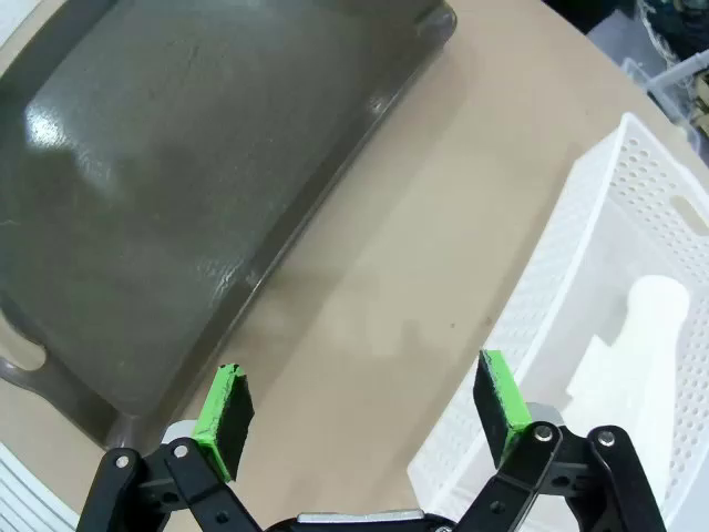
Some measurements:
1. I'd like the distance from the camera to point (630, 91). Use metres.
0.321m
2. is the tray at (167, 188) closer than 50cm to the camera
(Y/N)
Y
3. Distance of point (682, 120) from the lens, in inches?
57.0in
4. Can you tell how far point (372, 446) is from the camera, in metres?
0.256m
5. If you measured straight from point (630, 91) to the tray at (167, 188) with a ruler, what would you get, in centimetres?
44.2cm
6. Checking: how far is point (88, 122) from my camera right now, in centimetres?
24.4cm
